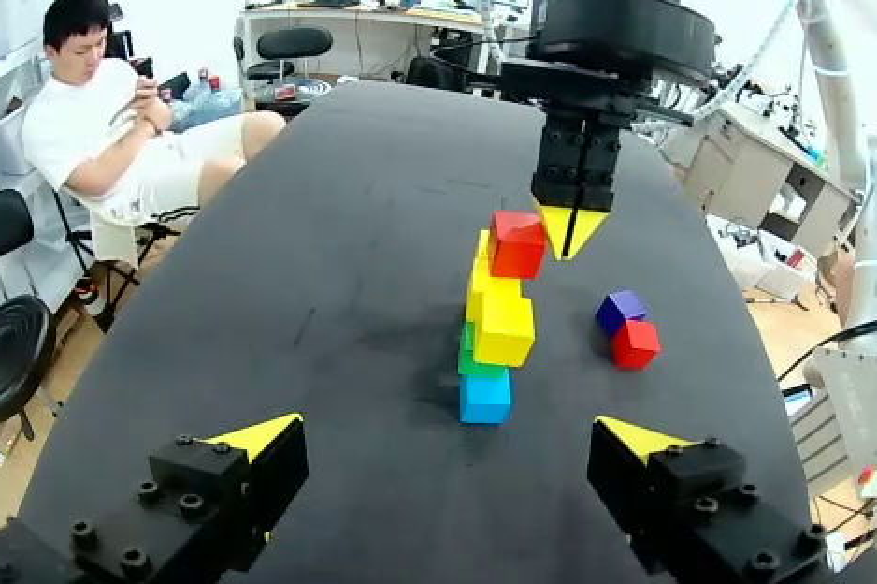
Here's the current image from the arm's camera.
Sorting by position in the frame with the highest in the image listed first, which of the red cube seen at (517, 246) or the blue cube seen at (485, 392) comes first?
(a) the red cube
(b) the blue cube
(a)
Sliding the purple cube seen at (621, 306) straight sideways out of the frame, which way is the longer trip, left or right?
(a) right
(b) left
(b)
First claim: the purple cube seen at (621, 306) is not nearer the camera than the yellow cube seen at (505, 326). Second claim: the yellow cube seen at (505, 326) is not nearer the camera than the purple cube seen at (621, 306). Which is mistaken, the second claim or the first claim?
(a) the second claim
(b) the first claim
(a)
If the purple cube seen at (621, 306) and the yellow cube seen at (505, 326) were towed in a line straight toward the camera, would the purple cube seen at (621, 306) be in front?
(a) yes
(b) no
(b)
